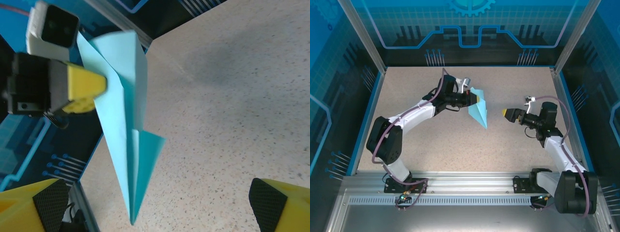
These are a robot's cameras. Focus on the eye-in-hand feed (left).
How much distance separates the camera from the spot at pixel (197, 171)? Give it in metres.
0.326m
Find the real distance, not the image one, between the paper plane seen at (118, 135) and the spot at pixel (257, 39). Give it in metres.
0.337m
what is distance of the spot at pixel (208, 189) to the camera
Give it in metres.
0.295m
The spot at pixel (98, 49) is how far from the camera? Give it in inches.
7.8in
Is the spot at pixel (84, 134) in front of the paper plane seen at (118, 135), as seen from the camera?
No
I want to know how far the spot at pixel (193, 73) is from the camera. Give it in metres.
0.481m
